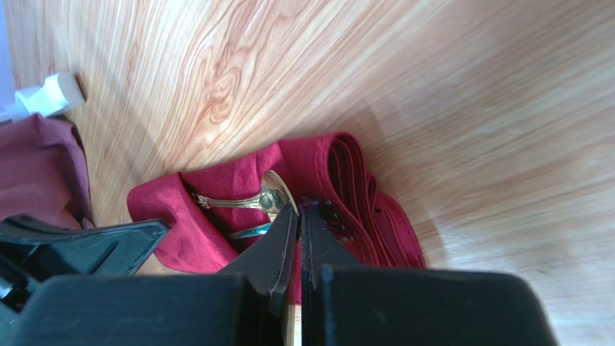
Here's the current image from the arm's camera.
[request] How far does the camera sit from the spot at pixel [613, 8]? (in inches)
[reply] 3.2
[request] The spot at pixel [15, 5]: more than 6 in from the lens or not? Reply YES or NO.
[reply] YES
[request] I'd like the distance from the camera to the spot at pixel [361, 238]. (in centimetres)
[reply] 13.8
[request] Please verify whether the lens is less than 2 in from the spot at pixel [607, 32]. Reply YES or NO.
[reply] NO
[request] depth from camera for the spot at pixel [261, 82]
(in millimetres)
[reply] 169
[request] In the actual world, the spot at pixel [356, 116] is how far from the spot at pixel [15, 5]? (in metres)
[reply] 0.478
